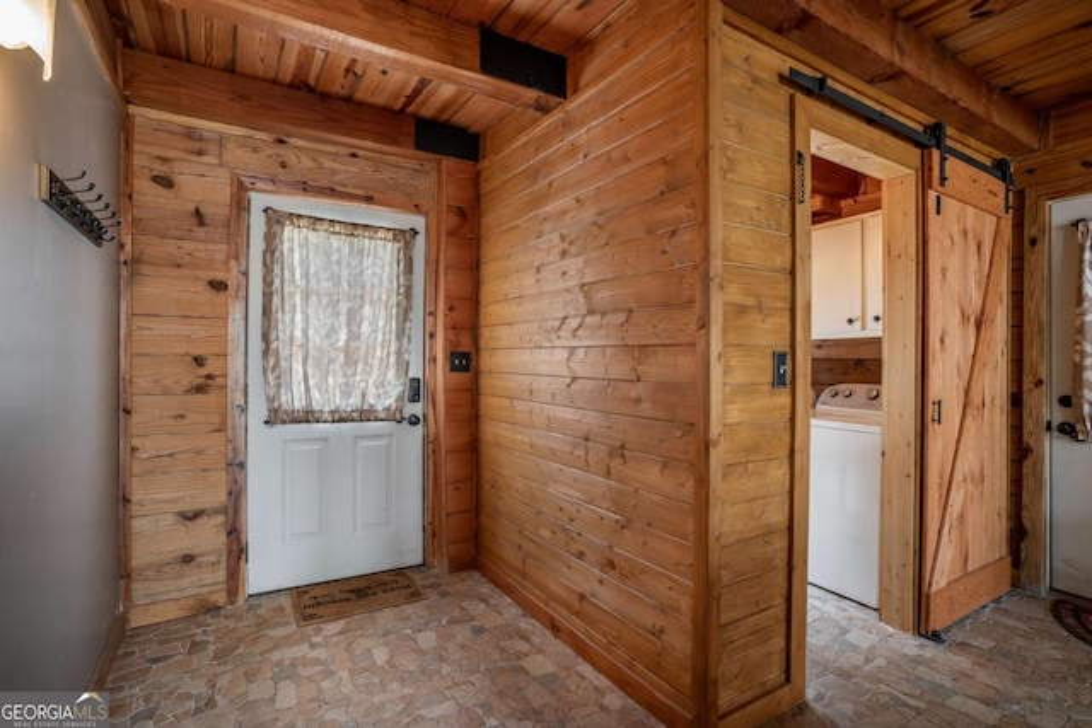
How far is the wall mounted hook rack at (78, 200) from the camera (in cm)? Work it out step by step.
Endpoints: (38, 166), (116, 232)
Physical size ≈ 31.9 cm
Apparent size = √((116 - 38)² + (232 - 166)²) = 102 px
Focal length ≈ 540 px
Depth = focal length × physical size / apparent size = 540 × 31.9 / 102 = 168.9 cm
